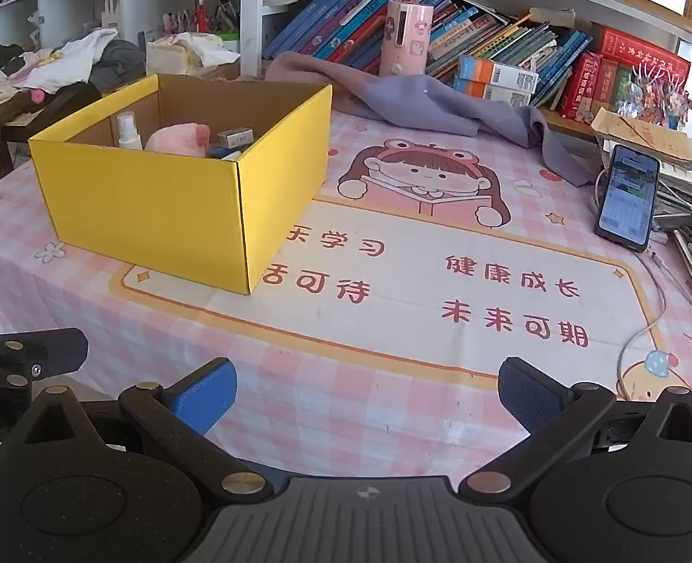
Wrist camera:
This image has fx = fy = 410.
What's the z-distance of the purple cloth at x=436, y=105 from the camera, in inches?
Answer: 24.5
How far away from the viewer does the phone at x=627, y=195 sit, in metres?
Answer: 0.448
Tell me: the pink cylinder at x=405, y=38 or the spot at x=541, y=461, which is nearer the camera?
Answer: spot at x=541, y=461
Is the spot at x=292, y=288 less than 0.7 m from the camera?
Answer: Yep.
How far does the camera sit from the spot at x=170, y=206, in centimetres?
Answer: 29.0
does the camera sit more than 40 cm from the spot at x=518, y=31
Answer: Yep.
